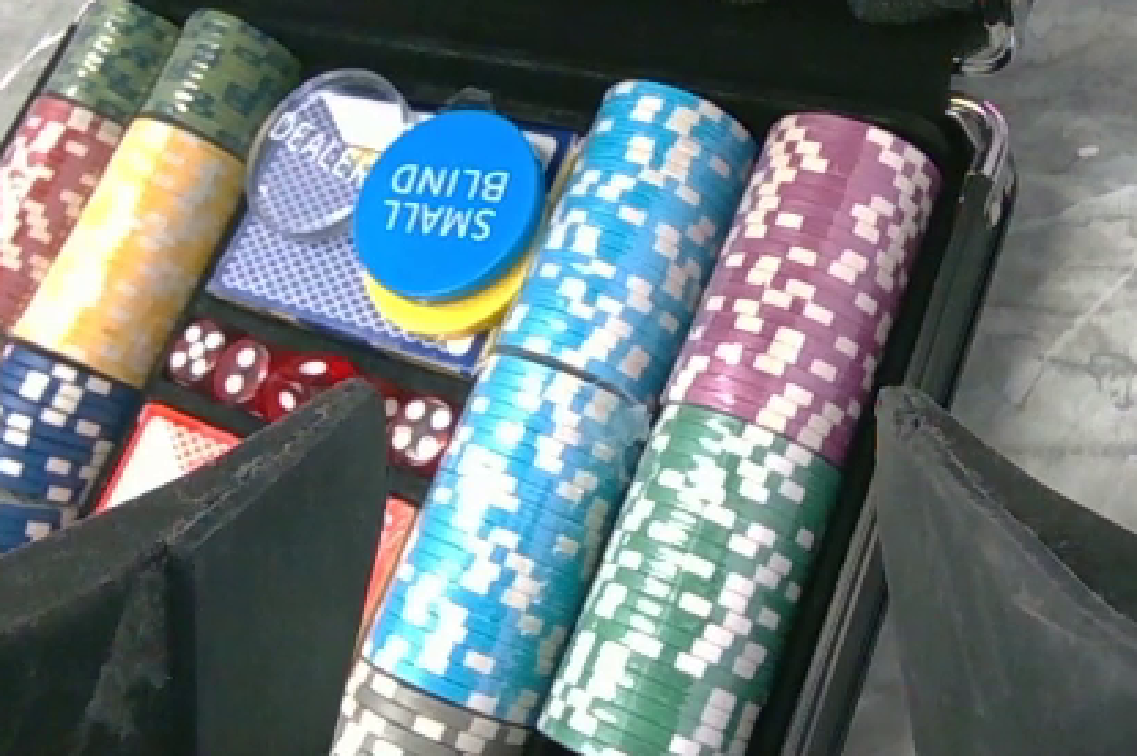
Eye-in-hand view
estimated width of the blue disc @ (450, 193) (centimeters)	4.9
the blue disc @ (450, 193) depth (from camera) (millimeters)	286
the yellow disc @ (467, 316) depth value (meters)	0.278
